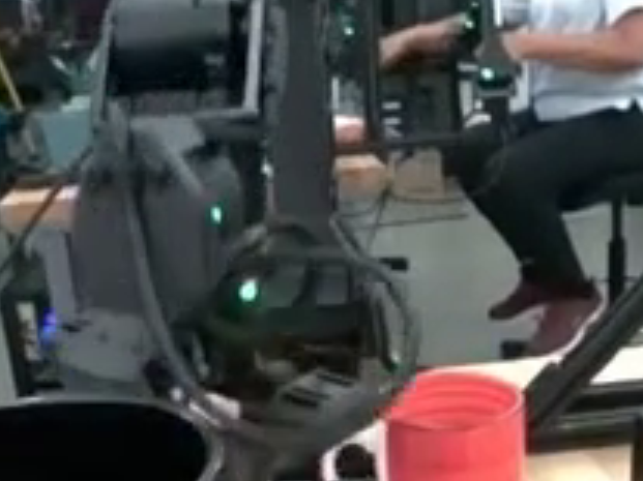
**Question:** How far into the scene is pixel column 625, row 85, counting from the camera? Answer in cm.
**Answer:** 251.7 centimetres.

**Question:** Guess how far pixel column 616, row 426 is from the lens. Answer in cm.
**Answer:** Looks like 75.0 centimetres.

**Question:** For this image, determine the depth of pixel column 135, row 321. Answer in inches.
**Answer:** That's 17.2 inches.

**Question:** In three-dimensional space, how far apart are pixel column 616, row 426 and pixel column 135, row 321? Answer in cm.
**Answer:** I get 44.4 centimetres.

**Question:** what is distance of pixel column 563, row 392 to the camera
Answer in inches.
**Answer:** 29.4 inches.

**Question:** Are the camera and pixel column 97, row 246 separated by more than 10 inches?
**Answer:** yes

